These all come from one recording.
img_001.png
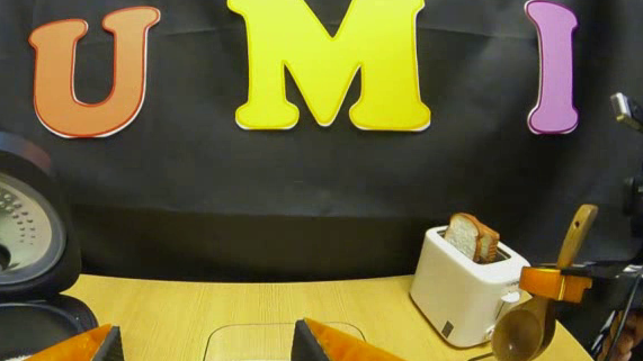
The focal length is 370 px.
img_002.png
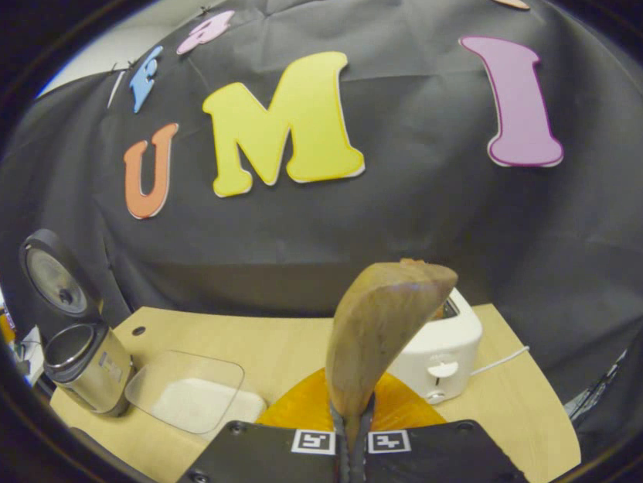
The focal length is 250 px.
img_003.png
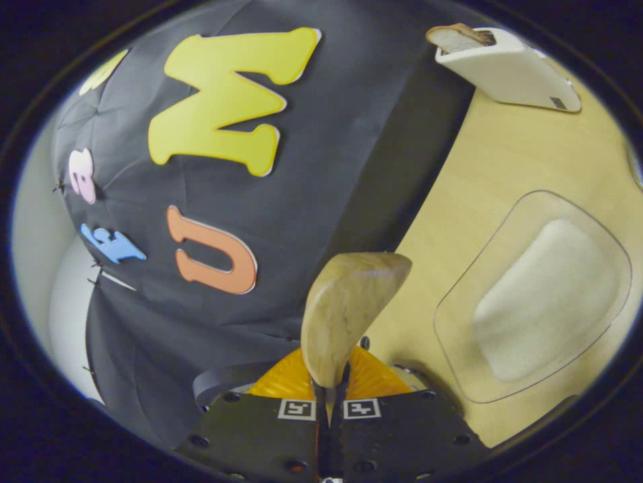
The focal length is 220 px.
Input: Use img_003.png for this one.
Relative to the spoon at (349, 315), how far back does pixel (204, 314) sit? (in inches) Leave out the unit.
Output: 23.0
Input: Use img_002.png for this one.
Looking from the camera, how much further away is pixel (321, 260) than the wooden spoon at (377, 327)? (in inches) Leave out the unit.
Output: 15.8
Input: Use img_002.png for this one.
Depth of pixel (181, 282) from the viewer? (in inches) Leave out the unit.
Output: 25.4
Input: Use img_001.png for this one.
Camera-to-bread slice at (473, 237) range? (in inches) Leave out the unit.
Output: 20.9
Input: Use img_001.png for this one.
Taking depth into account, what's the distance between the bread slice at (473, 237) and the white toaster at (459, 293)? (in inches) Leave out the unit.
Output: 3.9
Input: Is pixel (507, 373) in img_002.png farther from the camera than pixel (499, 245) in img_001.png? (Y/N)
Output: N.
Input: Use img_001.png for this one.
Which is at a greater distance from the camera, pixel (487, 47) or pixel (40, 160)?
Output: pixel (487, 47)
